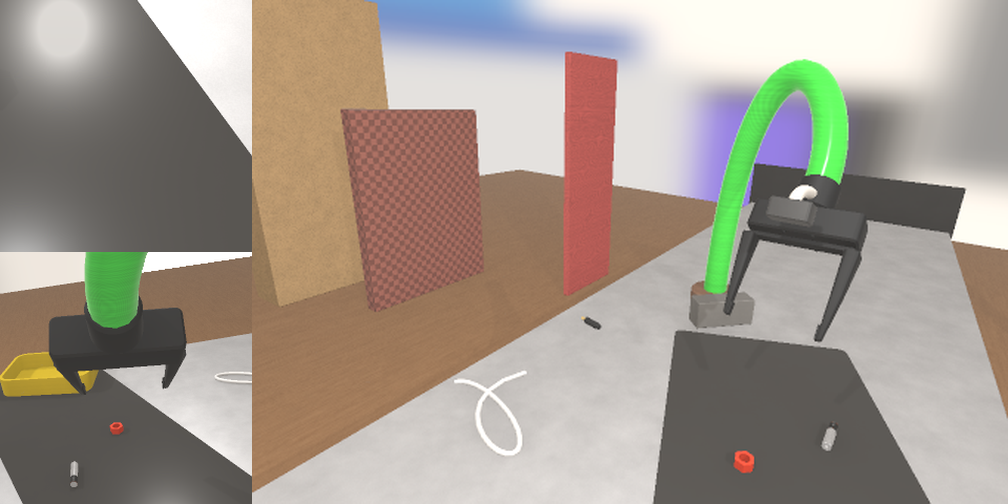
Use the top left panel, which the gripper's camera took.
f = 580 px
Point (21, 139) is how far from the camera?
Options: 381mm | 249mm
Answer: 249mm
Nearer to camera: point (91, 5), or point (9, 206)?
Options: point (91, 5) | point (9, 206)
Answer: point (9, 206)
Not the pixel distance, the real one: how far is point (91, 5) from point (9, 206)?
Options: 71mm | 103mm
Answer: 103mm
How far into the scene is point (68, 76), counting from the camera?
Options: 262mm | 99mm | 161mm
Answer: 262mm
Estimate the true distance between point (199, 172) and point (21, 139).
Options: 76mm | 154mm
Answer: 76mm
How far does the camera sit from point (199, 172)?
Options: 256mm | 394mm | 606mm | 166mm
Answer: 256mm
